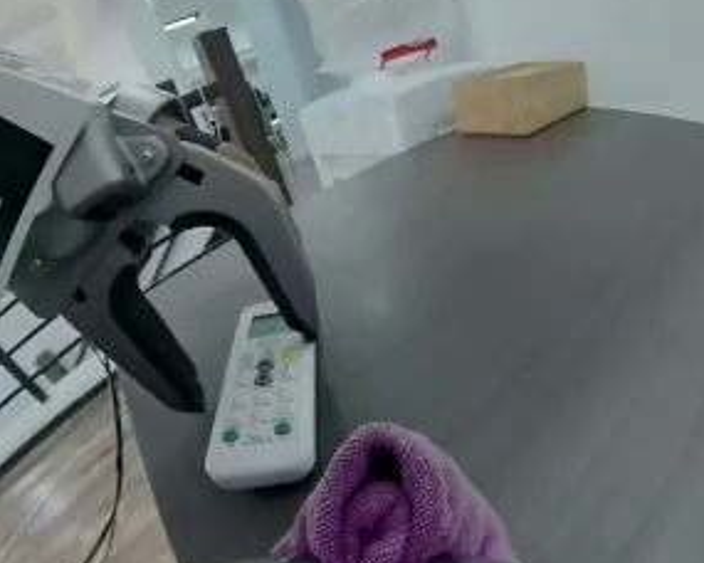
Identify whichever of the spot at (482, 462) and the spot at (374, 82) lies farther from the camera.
The spot at (374, 82).

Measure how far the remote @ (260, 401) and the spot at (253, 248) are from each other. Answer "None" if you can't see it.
0.073 metres.

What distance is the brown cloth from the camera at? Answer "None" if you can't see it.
None

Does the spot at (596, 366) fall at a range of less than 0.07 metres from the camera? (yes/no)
No.

